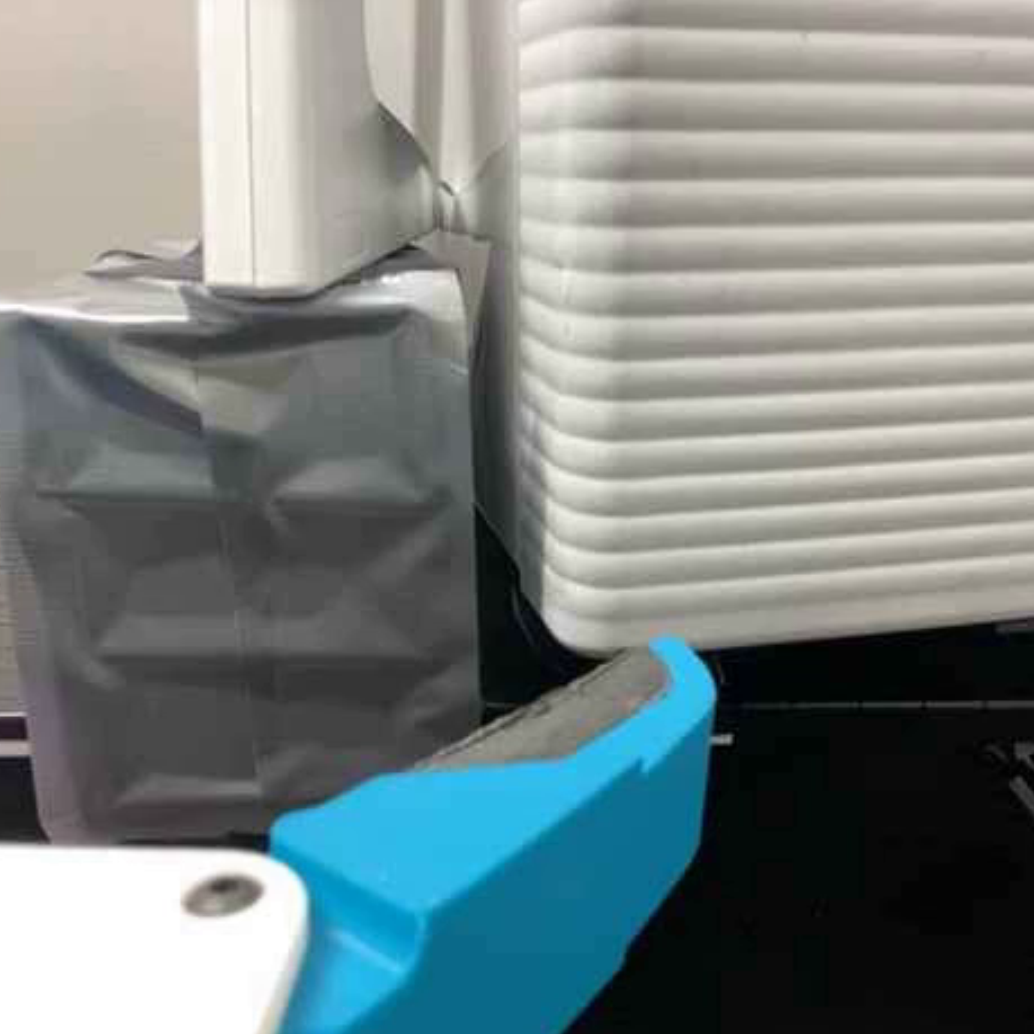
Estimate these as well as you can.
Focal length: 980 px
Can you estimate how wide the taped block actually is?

9 cm

